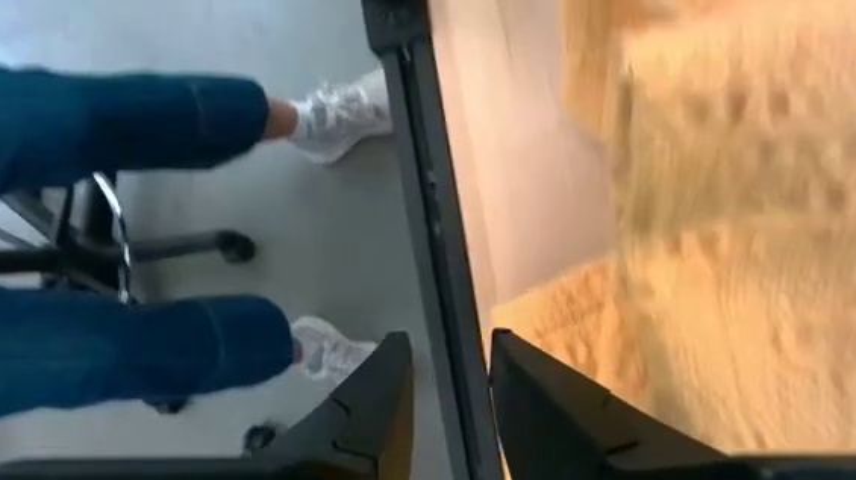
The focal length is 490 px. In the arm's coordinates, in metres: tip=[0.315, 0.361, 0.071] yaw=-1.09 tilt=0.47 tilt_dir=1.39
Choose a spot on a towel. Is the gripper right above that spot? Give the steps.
Towel: at (743, 273)
Spot straight below the gripper: (504, 315)
Gap right in the image: about 0.054 m
Gap up in the image: about 0.020 m
Image right, in the arm's axes = (cos(yaw), sin(yaw)) = (cos(-1.09), sin(-1.09)) = (0.462, -0.887)
Image up, in the arm's axes = (-sin(yaw), cos(yaw)) = (0.887, 0.462)
Move = gap right * image right + gap up * image up = 0.054 * (0.462, -0.887) + 0.020 * (0.887, 0.462) = (0.043, -0.039) m
New position = tip + move = (0.315, 0.361) + (0.043, -0.039) = (0.358, 0.322) m
Length of the move = sqrt(0.043^2 + (-0.039)^2) = 0.058 m
Lined up (within 0.02 m)? 0.058 >= 0.02, so no
